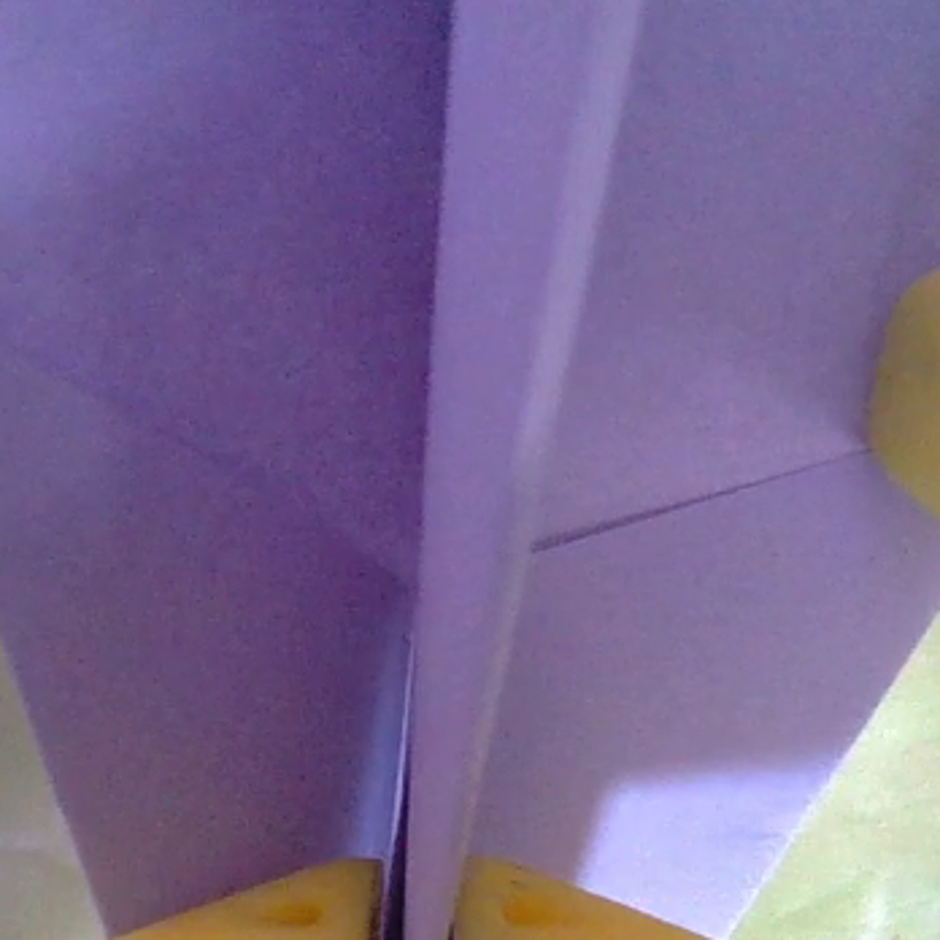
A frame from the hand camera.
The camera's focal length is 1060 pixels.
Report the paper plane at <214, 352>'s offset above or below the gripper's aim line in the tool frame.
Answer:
4.0 centimeters up
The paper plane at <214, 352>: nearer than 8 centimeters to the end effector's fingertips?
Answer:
yep
